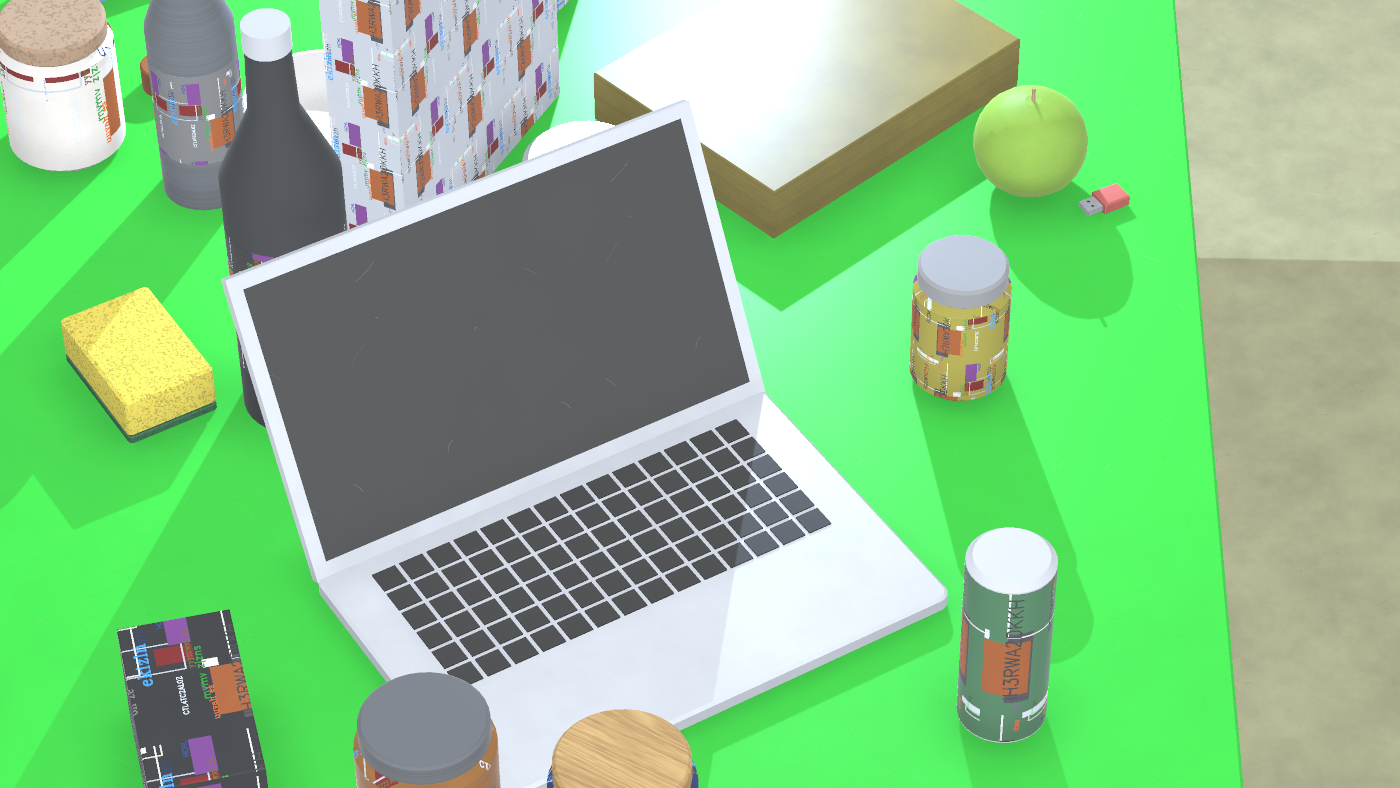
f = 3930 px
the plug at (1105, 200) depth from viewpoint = 8.8 feet
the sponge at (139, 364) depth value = 8.2 feet
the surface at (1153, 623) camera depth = 7.8 feet
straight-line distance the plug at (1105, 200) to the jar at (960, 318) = 0.8 feet
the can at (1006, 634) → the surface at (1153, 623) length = 0.6 feet
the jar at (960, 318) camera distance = 8.1 feet
